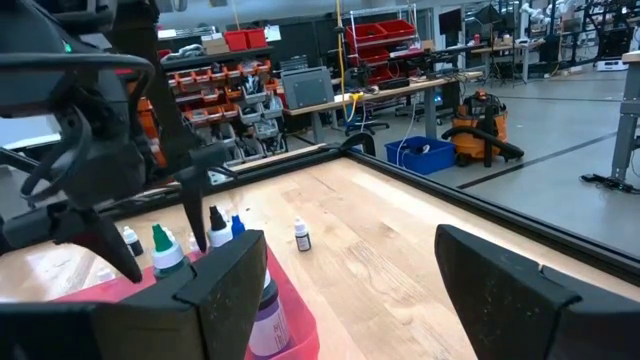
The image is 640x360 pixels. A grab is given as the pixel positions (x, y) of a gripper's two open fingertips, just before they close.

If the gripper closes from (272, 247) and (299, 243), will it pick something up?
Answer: No

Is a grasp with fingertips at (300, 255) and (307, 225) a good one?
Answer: Yes

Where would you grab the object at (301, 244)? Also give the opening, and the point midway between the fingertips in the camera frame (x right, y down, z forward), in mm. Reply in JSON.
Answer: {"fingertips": [[290, 241], [317, 237]], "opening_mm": 38, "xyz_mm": [-24, 81, 447]}

